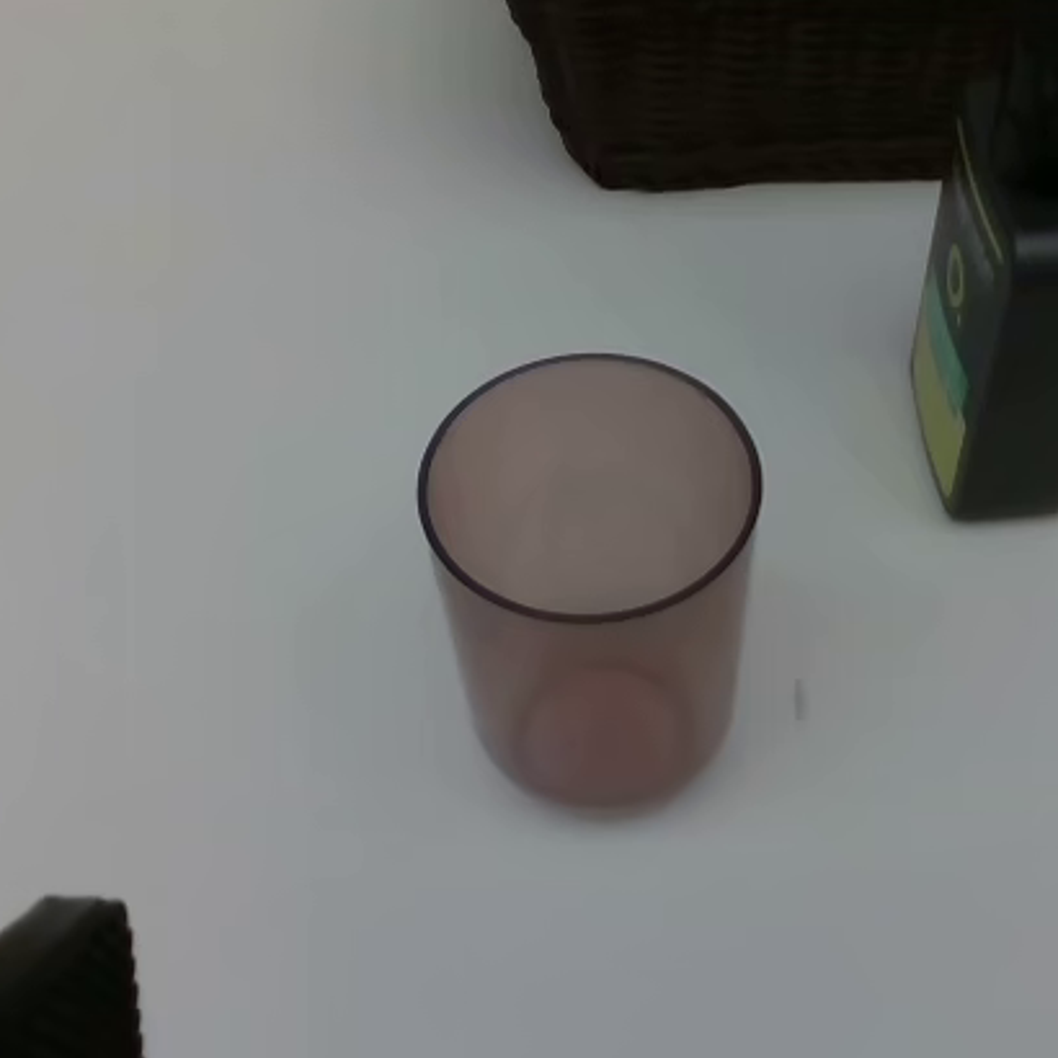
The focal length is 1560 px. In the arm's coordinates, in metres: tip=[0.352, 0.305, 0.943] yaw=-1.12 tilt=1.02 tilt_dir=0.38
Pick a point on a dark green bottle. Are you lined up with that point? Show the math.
Dark green bottle: at (1041, 323)
Spot straight below the gripper: below the picture
Gap right in the picture ≈ 0.121 m
Gap up in the picture ≈ 0.213 m
Picture right, in the arm's axes = (cos(yaw), sin(yaw)) = (cos(-1.12), sin(-1.12)) = (0.436, -0.900)
Picture up, in the arm's axes = (-sin(yaw), cos(yaw)) = (0.900, 0.436)
Move = gap right · picture right + gap up · picture up = 0.121 · (0.436, -0.900) + 0.213 · (0.900, 0.436) = (0.244, -0.016) m
Target = tip + move = (0.352, 0.305) + (0.244, -0.016) = (0.596, 0.289) m
Length of the move = √(0.244² + (-0.016)²) = 0.245 m
Lined up (within 0.02 m)? 0.245 ≥ 0.02, so no
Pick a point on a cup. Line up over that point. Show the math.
Cup: at (592, 584)
Spot straight below the gripper: below the picture
Gap right in the picture ≈ 0.018 m
Gap up in the picture ≈ 0.163 m
Picture right, in the arm's axes = (cos(yaw), sin(yaw)) = (cos(-1.12), sin(-1.12)) = (0.436, -0.900)
Picture up, in the arm's axes = (-sin(yaw), cos(yaw)) = (0.900, 0.436)
Move = gap right · picture right + gap up · picture up = 0.018 · (0.436, -0.900) + 0.163 · (0.900, 0.436) = (0.155, 0.055) m
Target = tip + move = (0.352, 0.305) + (0.155, 0.055) = (0.507, 0.360) m
Length of the move = √(0.155² + 0.055²) = 0.164 m
Lined up to begin with (within 0.02 m)? 0.164 ≥ 0.02, so no
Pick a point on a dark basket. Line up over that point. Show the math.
Dark basket: at (917, 65)
Spot straight below the gripper: below the picture
Gap right in the picture ≈ 0.118 m
Gap up in the picture ≈ 0.353 m
Picture right, in the arm's axes = (cos(yaw), sin(yaw)) = (cos(-1.12), sin(-1.12)) = (0.436, -0.900)
Picture up, in the arm's axes = (-sin(yaw), cos(yaw)) = (0.900, 0.436)
Move = gap right · picture right + gap up · picture up = 0.118 · (0.436, -0.900) + 0.353 · (0.900, 0.436) = (0.369, 0.048) m
Target = tip + move = (0.352, 0.305) + (0.369, 0.048) = (0.721, 0.353) m
Length of the move = √(0.369² + 0.048²) = 0.372 m
Lined up to begin with (within 0.02 m)? 0.372 ≥ 0.02, so no
